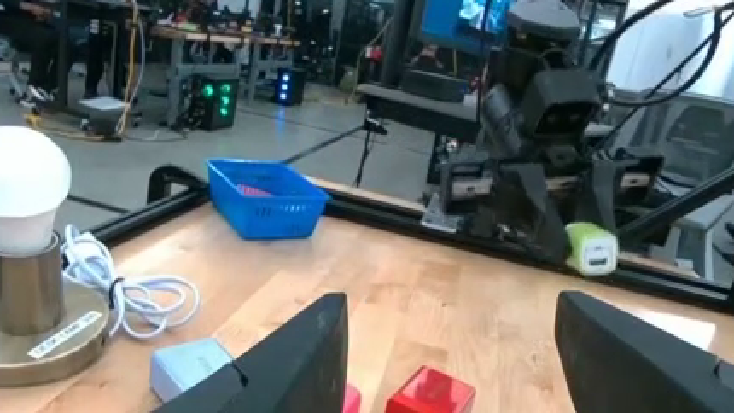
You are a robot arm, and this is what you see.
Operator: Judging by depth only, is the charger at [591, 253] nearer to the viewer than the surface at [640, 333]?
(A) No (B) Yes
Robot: A
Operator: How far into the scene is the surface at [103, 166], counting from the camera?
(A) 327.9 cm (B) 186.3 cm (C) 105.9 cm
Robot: A
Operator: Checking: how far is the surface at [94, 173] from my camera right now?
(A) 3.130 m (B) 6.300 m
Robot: A
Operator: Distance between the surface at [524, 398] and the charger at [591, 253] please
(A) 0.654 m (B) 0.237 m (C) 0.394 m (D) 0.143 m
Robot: D
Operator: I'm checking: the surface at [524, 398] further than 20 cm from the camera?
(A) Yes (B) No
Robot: A
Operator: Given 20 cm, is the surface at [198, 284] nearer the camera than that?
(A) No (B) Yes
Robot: A
